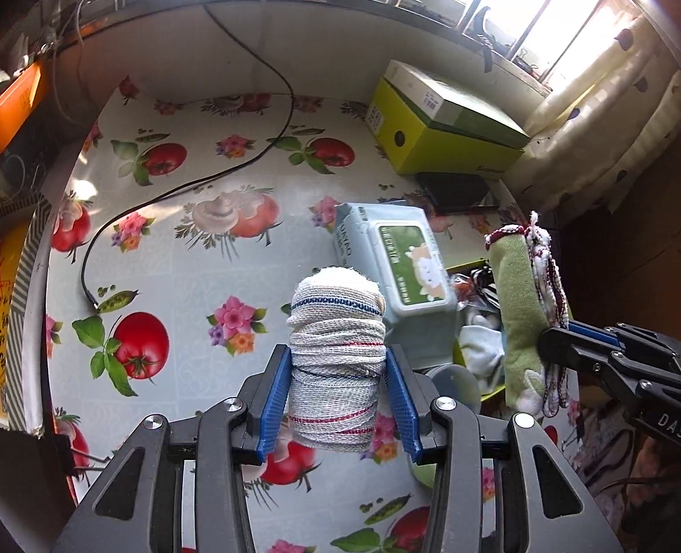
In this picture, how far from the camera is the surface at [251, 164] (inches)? Approximately 12.9in.
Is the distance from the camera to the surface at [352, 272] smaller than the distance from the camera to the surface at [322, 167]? Yes.
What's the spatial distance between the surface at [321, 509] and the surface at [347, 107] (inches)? Approximately 23.2in.
